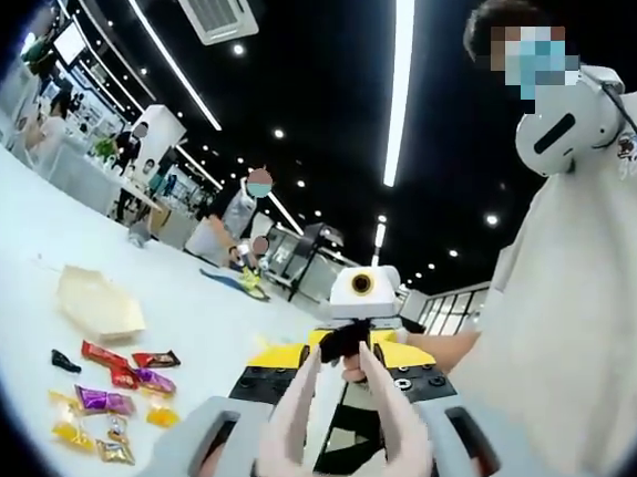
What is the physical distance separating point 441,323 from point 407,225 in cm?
299.8

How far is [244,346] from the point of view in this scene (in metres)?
0.617

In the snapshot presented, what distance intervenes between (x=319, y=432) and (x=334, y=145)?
3349 millimetres

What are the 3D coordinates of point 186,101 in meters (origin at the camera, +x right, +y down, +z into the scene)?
(-2.844, -2.842, 3.750)

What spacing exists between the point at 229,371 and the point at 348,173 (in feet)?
11.642

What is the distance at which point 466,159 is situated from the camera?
2.104 metres

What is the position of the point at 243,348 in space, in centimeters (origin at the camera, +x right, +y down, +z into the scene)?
(-22.3, 31.6, 60.5)

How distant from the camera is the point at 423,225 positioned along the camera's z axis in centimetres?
378.0

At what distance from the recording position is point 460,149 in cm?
204.3

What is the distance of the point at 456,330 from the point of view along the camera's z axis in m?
4.167

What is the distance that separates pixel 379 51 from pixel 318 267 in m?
4.975

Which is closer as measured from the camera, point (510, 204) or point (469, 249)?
point (510, 204)

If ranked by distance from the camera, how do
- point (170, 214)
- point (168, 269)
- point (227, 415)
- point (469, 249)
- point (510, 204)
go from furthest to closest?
point (170, 214), point (469, 249), point (510, 204), point (168, 269), point (227, 415)

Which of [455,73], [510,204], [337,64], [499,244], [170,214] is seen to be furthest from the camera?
[170,214]

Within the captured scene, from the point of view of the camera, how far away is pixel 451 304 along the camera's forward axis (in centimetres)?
504.4

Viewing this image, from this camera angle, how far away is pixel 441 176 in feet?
8.472

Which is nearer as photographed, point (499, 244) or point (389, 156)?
point (389, 156)

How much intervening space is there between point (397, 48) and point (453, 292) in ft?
19.583

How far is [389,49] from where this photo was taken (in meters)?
1.471

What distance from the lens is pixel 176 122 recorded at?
4378mm

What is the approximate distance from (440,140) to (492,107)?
29.68 inches

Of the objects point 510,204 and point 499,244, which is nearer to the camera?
point 510,204

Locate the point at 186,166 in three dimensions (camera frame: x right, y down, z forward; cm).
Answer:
(-338.4, -179.3, 510.3)
